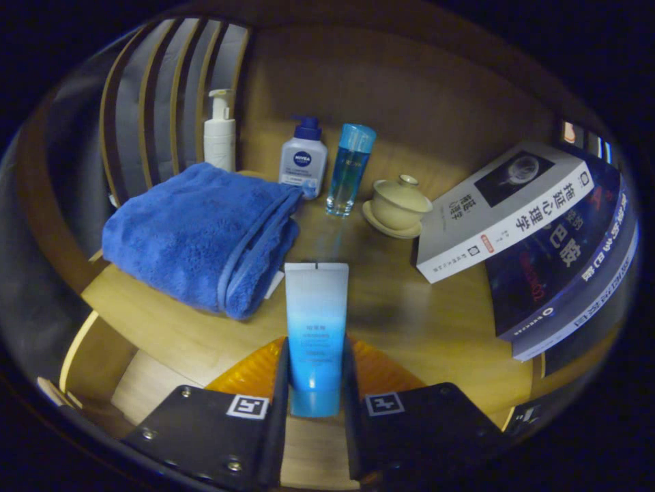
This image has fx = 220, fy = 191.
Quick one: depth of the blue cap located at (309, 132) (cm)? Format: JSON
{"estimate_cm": 24.3}
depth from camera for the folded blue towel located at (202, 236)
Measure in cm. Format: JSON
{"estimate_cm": 14.4}
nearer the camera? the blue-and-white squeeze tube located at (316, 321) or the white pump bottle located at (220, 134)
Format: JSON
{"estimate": "blue-and-white squeeze tube"}
